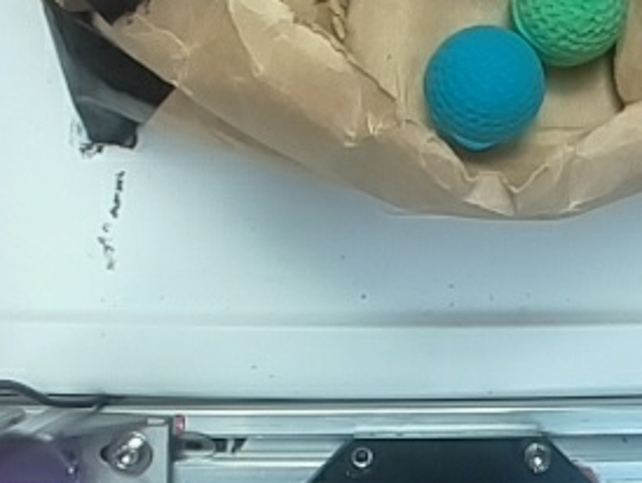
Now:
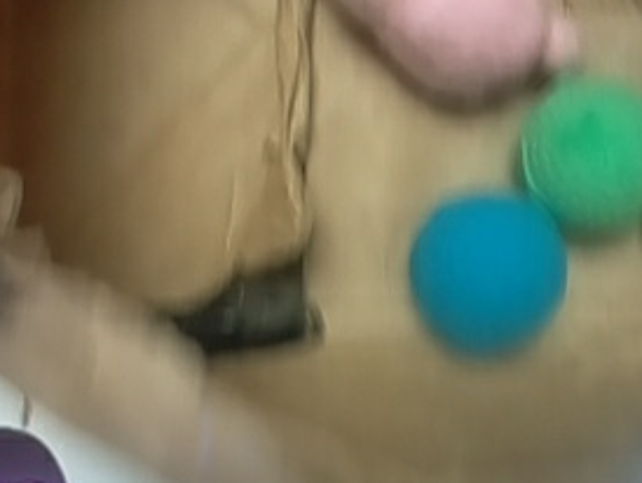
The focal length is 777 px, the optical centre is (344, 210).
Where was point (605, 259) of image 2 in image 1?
[578, 98]
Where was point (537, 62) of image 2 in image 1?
out of view
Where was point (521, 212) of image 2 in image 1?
[509, 40]
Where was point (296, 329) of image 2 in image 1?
hidden
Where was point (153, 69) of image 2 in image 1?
out of view
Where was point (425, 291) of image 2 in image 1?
[435, 100]
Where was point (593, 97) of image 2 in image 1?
out of view
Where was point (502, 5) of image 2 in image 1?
out of view
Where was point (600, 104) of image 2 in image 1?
out of view
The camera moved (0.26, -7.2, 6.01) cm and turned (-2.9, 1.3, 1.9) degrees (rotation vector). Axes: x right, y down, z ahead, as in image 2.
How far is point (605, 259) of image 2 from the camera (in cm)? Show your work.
Same point in image 1: (578, 98)
Lens distortion: small
Without the rotation = (578, 98) rotated by (2.9, -1.3, -1.9) degrees = (556, 51)
Disparity in y = 51 - 259 = -208 px
Pixels from centre = 51 - 210 = -159 px
Depth = (focal length * move down - pixels from centre * move ahead) / disparity = (777 * (-7.2) - (-159) * 6.01) / (-208) = (-5594.4 - (-955.59)) / (-208) = -4638.81 / (-208) = 22.3 cm
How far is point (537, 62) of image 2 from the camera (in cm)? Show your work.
Same point in image 1: out of view, so can't triangulate
Estimated depth: about 20.3 cm
